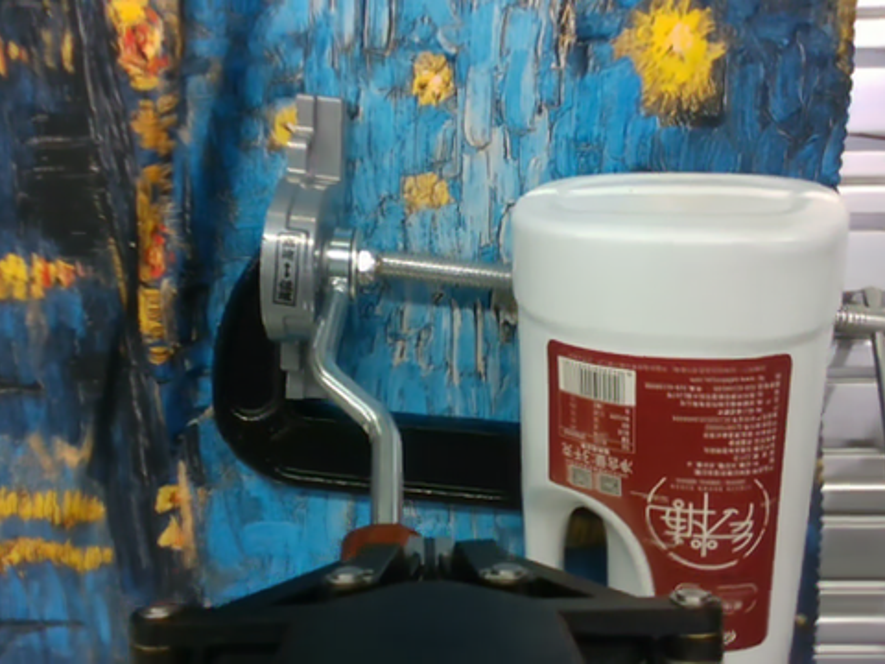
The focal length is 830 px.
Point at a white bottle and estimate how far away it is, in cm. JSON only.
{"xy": [681, 266], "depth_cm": 29.8}
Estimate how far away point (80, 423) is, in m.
0.453
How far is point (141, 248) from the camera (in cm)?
42.5
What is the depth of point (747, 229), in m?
0.293
